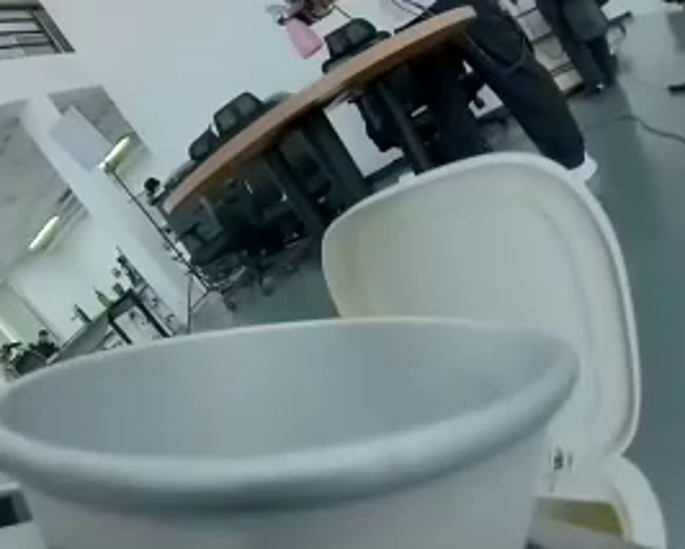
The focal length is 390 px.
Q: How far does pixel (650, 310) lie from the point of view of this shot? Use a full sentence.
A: The z-distance from the camera to pixel (650, 310) is 78 centimetres.
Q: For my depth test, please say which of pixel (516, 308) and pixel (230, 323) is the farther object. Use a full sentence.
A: Ranking pixel (516, 308) and pixel (230, 323) by depth, the farther comes out as pixel (230, 323).
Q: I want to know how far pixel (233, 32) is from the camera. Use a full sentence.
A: Seen from the camera, pixel (233, 32) lies at a depth of 285 centimetres.
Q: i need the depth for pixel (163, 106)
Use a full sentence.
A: Pixel (163, 106) sits 326 centimetres from the camera.
